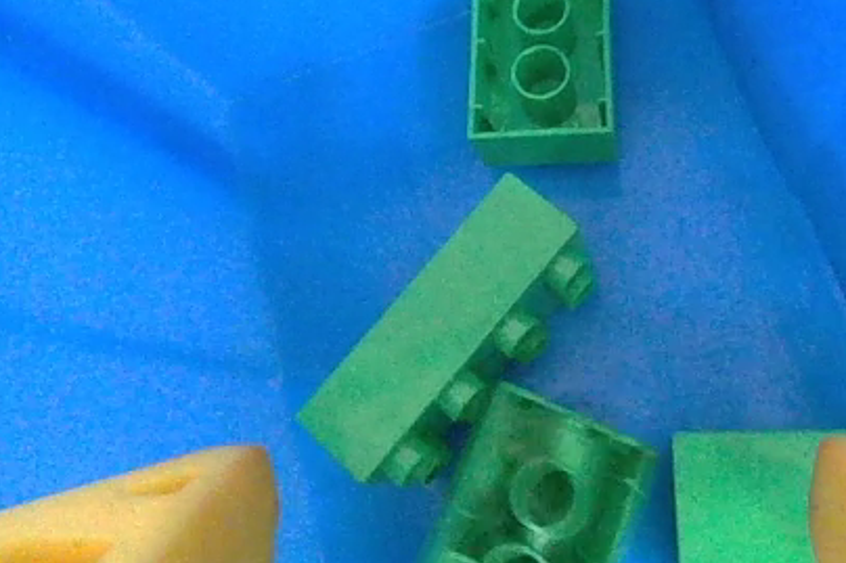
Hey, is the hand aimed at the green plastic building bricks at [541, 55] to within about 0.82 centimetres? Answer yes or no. No
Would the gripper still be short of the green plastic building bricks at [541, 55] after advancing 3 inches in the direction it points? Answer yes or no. Yes
